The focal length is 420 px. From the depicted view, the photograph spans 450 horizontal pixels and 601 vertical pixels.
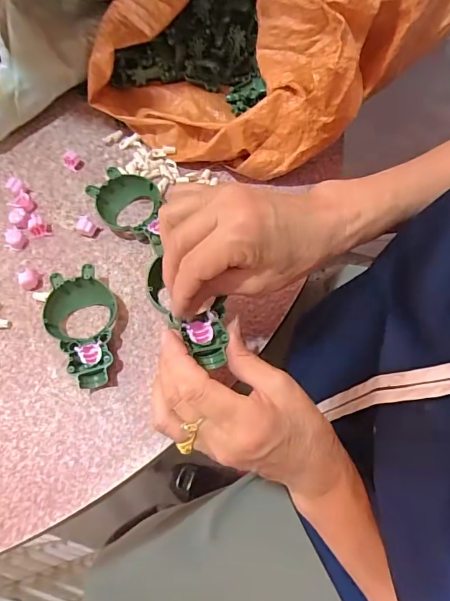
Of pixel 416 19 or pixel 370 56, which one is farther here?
pixel 370 56

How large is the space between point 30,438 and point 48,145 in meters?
0.315

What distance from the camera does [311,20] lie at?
379mm

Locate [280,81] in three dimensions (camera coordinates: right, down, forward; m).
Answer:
(0.049, -0.194, 0.370)

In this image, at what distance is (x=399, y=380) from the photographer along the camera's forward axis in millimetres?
246

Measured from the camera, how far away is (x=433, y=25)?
0.380 metres

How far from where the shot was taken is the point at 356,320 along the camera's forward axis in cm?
30.8

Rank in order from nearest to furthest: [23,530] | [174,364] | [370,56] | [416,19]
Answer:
[174,364]
[23,530]
[416,19]
[370,56]

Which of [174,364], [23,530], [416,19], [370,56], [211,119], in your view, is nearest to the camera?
[174,364]

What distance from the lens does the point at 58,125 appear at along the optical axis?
0.480 m

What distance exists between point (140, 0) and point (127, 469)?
1.485 ft

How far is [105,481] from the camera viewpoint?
0.316 meters

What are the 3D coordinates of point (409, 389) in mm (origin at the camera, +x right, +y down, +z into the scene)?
(105, 51, 237)

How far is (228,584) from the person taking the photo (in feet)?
1.497

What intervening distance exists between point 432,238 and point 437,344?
62 mm

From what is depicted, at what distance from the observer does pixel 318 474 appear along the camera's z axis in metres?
0.263

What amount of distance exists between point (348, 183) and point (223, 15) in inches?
11.73

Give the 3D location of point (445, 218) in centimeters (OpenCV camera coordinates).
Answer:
(12.4, -4.6, 23.5)

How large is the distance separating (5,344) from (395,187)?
0.343m

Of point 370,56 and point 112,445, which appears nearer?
point 112,445

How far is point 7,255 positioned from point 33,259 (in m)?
0.027

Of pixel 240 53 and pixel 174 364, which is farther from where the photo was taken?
pixel 240 53

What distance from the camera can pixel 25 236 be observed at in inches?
16.28
